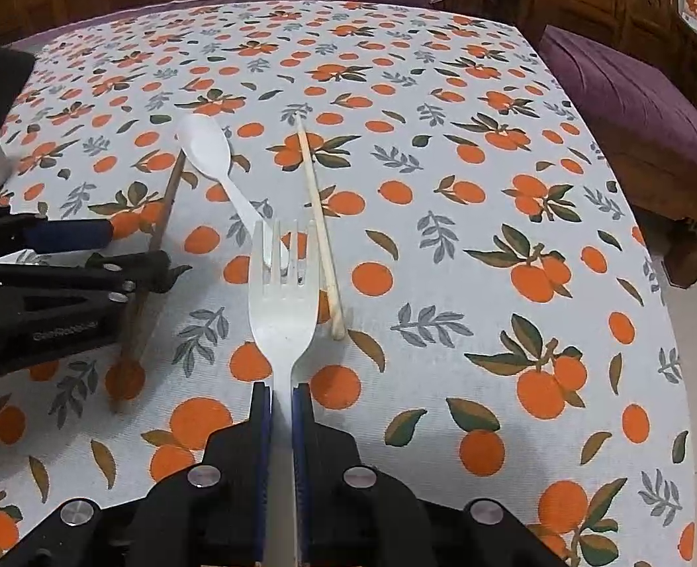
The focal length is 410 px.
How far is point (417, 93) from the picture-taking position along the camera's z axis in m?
0.34

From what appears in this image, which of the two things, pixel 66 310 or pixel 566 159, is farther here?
pixel 566 159

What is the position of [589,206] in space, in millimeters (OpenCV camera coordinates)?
(179, -56, 258)

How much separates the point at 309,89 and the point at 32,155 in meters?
0.27

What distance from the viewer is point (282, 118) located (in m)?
0.30

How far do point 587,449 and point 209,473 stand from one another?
17.1 centimetres

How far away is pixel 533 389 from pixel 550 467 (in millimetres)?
38

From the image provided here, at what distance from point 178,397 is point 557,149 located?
1.085 ft

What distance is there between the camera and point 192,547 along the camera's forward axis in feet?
0.18

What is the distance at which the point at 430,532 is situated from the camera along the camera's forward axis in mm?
63

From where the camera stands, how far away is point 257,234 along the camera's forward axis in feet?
0.55

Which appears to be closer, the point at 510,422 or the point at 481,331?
the point at 510,422

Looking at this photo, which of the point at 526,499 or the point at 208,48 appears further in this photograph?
the point at 208,48

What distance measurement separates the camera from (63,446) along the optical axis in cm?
14.3

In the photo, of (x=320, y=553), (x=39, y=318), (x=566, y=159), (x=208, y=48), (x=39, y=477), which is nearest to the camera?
(x=320, y=553)

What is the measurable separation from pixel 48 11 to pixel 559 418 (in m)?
1.90

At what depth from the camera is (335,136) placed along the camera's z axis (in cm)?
28.5

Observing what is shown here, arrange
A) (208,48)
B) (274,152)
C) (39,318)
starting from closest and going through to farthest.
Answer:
(39,318), (274,152), (208,48)

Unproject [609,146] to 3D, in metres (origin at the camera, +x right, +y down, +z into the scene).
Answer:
(0.533, -0.270, 0.659)

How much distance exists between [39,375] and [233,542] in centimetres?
17.1

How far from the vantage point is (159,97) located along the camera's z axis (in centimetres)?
33.2

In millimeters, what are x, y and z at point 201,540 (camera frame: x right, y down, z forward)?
(-25, 47, 60)

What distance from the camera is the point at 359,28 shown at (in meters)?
0.45
